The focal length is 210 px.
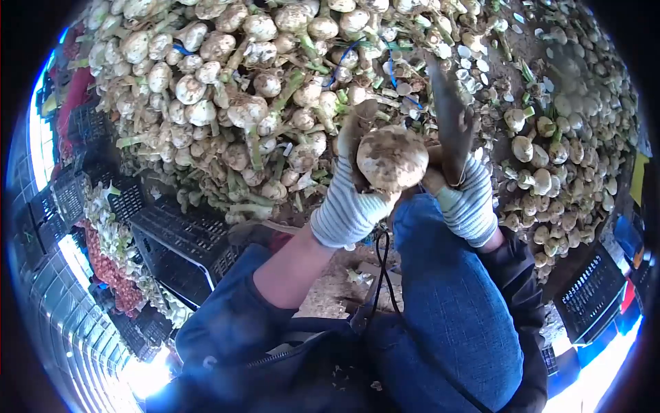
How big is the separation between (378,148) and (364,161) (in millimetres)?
17

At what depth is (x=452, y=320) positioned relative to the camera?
163mm

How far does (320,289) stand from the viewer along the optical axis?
727 mm

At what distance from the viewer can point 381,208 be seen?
193mm

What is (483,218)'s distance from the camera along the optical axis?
192 millimetres

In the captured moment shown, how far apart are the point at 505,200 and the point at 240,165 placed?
2.072 ft

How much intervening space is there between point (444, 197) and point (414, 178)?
0.060m

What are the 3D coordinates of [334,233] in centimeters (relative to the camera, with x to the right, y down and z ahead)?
(-0.1, 2.1, 21.4)

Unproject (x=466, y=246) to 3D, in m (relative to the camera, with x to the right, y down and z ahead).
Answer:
(0.164, 0.042, 0.229)

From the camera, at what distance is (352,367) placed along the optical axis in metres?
0.242

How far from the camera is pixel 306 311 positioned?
2.650 ft

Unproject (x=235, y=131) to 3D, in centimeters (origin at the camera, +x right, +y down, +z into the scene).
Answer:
(-19.5, -15.8, 35.4)

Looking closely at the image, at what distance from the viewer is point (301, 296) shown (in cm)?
28.5

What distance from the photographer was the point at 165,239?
465mm

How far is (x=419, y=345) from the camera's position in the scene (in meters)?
0.164

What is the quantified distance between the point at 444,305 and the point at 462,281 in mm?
35
